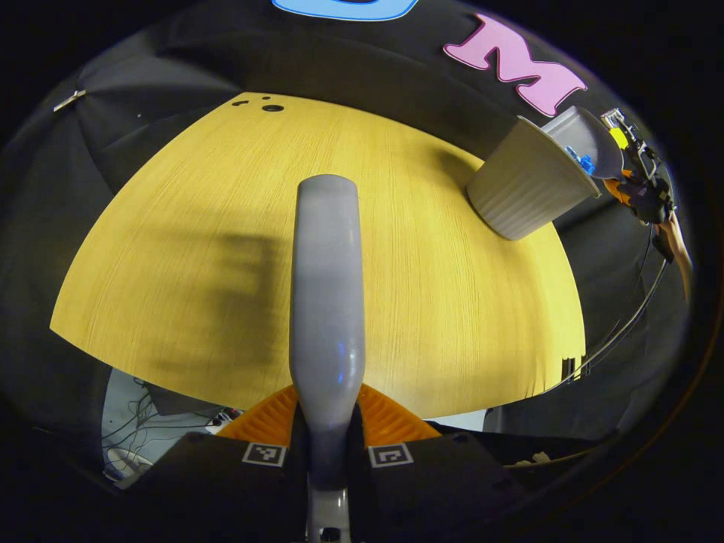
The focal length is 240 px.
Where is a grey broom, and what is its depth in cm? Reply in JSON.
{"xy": [327, 286], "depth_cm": 10.7}
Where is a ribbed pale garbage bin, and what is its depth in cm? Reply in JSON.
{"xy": [523, 192], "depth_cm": 30.5}
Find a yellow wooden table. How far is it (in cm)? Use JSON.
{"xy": [451, 317], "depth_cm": 30.0}
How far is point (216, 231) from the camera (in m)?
0.274
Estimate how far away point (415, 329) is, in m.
0.279
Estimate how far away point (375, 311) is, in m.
0.278
